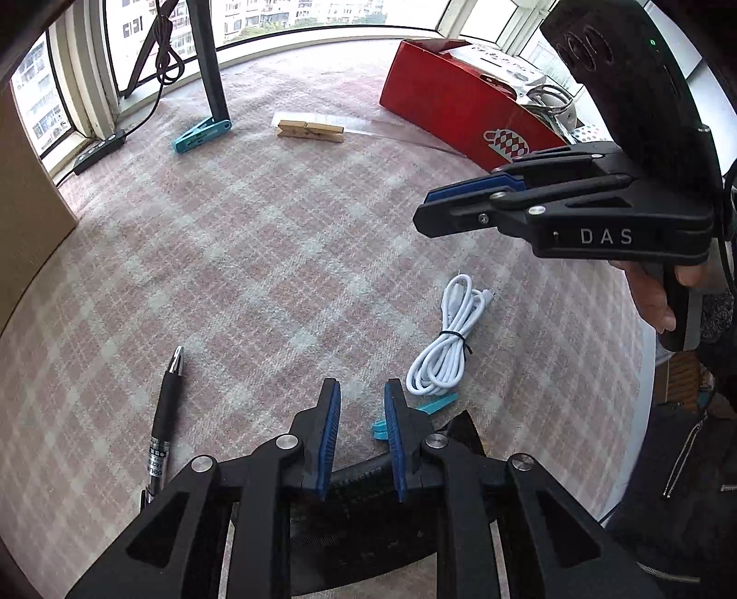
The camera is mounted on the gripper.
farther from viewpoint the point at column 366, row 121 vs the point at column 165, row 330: point at column 366, row 121
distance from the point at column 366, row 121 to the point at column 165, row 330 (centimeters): 26.0
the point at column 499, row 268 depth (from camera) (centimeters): 21.2
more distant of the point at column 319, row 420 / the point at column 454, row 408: point at column 454, row 408
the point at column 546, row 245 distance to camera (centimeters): 8.0
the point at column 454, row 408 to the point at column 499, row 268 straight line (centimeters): 12.0
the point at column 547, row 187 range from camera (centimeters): 8.8
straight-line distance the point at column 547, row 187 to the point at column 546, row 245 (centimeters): 3.0
